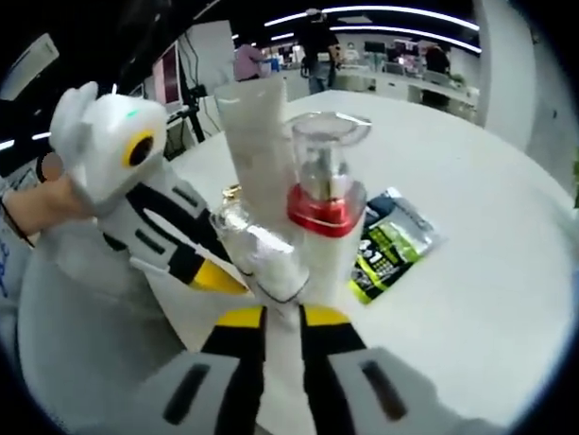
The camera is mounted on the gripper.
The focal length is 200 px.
the surface at (x=262, y=115) depth	8.7 cm
distant one of the surface at (x=353, y=295), the surface at (x=374, y=244)	The surface at (x=374, y=244)
the surface at (x=352, y=71) / the surface at (x=282, y=142) distance	295.4 cm
farthest of the surface at (x=352, y=71) and the surface at (x=405, y=74)	The surface at (x=405, y=74)
